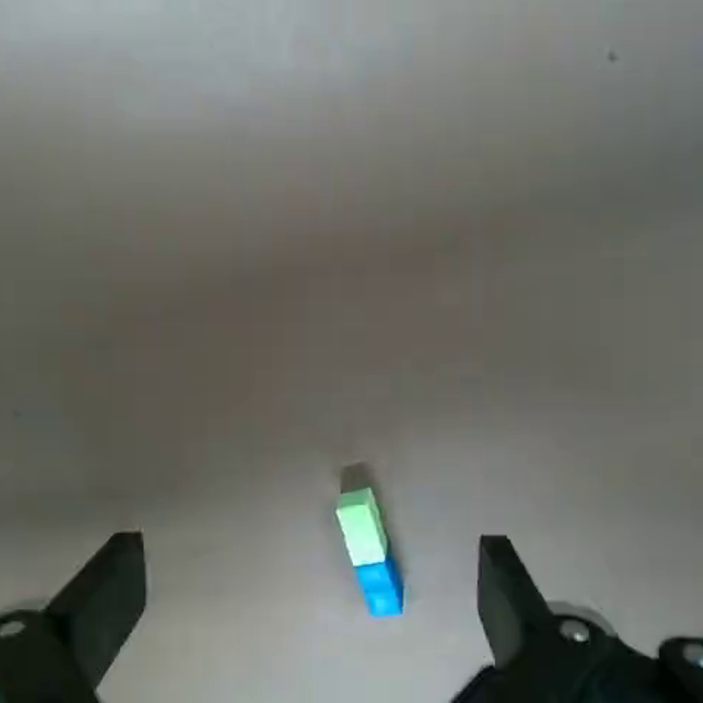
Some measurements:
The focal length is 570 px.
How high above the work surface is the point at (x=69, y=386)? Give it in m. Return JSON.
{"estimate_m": 0.000}
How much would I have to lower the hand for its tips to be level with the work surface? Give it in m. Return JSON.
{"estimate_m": 0.174}
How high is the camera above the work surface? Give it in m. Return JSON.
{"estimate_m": 0.306}
